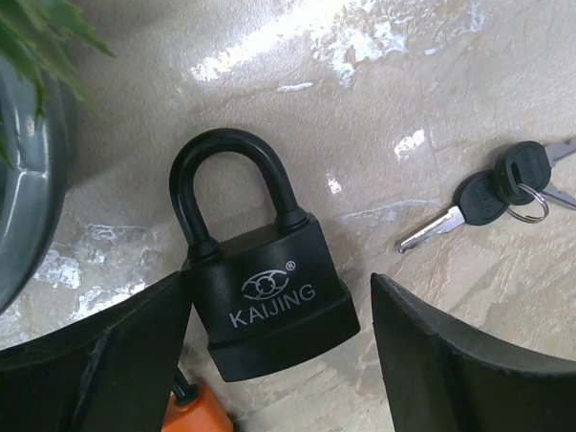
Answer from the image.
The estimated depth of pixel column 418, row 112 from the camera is 14.6cm.
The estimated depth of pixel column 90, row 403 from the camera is 7.7cm.
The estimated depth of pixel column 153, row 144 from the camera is 13.7cm.
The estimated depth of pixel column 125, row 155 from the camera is 13.6cm.
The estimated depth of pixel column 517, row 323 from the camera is 18.1cm.
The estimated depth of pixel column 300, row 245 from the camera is 13.2cm.
